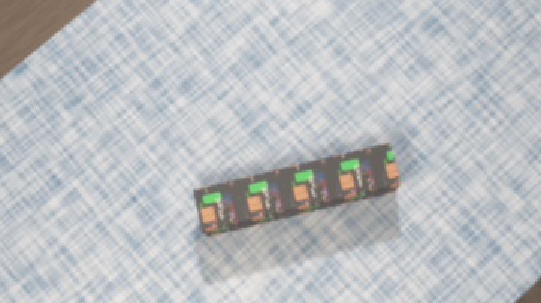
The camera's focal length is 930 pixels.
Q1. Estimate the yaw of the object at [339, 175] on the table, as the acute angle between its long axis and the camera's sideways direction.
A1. 13 degrees

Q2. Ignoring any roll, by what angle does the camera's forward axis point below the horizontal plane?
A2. 79 degrees

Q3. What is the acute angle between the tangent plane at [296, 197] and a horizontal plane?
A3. 0 degrees

